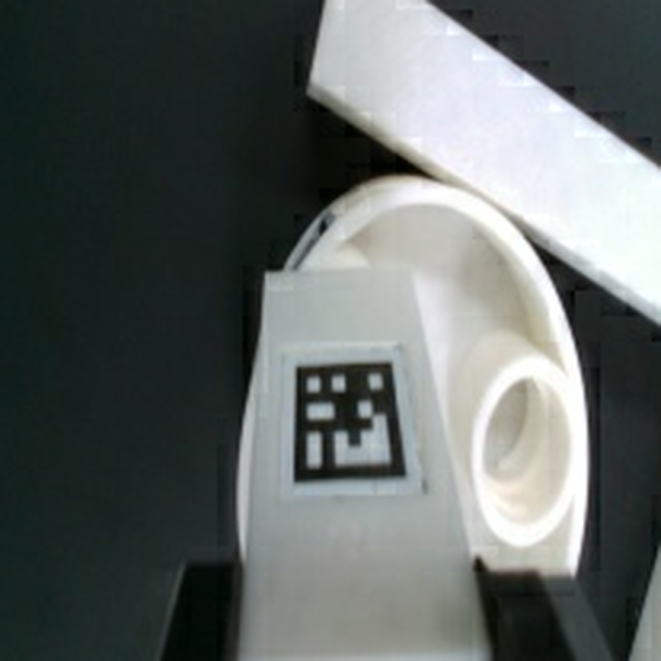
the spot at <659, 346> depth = 7 inches
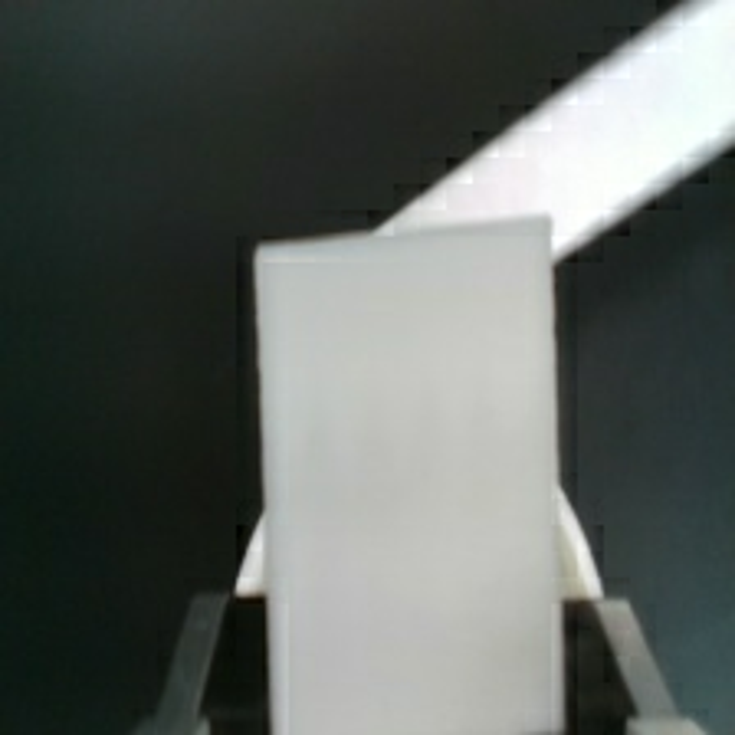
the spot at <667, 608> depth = 6 inches
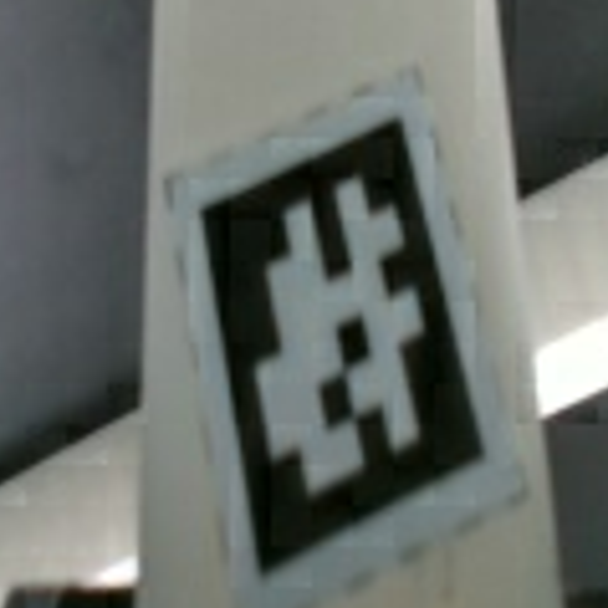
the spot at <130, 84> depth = 8 inches
